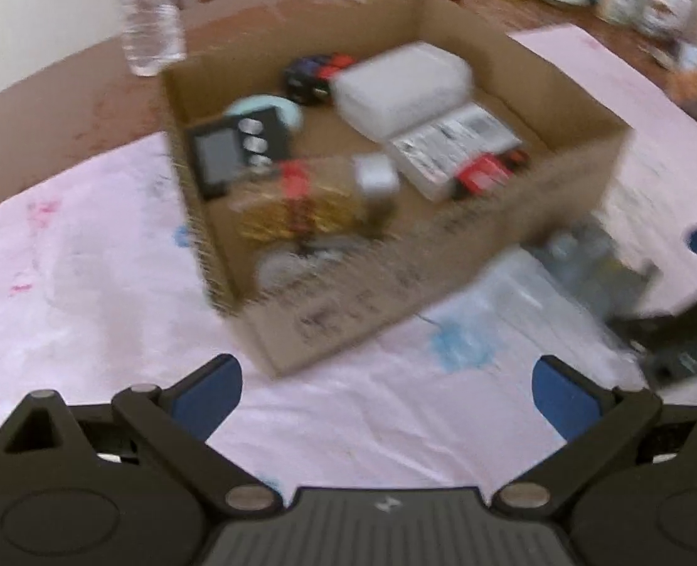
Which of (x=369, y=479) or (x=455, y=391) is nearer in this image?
(x=369, y=479)

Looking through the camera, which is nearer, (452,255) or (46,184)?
(452,255)

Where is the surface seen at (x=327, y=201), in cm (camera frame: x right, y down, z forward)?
(-1.2, -4.4, 24.7)

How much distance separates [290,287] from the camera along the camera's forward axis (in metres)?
0.188

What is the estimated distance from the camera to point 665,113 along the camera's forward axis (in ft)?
1.165

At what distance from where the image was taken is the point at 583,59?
407 millimetres

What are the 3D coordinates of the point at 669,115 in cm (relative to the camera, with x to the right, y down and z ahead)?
(31.0, -15.9, 35.3)

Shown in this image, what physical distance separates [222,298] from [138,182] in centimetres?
20.7

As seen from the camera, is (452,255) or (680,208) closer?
(452,255)

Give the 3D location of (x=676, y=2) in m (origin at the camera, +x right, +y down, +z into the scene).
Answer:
(0.393, -0.335, 0.384)

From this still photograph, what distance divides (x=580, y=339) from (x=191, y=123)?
13.16 inches

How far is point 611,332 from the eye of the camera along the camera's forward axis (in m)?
0.217

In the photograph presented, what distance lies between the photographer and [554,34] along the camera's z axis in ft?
1.441

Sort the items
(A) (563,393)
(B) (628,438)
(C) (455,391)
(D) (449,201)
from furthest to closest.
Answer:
(D) (449,201), (C) (455,391), (A) (563,393), (B) (628,438)

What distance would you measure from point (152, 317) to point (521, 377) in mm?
218

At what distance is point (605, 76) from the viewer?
1.278 ft

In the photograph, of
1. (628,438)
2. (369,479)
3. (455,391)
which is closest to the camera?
(628,438)

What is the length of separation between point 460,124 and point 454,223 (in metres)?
0.133

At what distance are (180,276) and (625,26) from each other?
591 mm

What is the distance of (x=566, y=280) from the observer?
239 millimetres

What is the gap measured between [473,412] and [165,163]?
293mm

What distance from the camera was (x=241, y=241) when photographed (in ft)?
0.917

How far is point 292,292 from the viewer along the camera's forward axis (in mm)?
189
